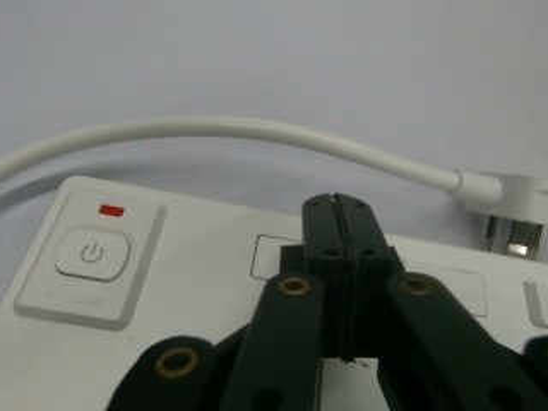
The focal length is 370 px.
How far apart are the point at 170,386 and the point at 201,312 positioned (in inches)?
1.95

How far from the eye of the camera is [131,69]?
0.174 metres

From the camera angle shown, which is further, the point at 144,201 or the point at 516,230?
the point at 516,230

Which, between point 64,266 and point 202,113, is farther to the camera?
point 202,113

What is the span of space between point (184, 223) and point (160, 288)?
20 mm

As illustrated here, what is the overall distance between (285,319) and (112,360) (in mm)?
56

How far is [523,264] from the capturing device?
12.1 cm

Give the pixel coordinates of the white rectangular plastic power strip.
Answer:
[190,309]

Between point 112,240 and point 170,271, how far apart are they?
18 mm

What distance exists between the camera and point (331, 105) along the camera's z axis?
17.8 cm

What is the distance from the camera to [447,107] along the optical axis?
187 millimetres

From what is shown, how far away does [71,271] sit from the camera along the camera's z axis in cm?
10.1

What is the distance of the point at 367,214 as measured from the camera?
0.094m

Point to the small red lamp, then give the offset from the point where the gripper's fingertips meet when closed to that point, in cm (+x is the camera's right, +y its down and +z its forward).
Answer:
(112, 211), offset (-6.3, -0.6, -0.2)

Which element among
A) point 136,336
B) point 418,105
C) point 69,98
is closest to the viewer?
point 136,336

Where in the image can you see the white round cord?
[214, 131]

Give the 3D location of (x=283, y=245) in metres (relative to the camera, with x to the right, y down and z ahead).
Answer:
(0.003, 0.012, 0.111)

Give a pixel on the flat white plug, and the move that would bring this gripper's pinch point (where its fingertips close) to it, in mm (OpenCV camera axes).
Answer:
(533, 201), offset (73, -9, 9)

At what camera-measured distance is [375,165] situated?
12.6cm

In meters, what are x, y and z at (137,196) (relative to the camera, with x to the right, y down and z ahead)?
(-0.041, -0.003, 0.115)

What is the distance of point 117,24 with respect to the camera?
187 mm
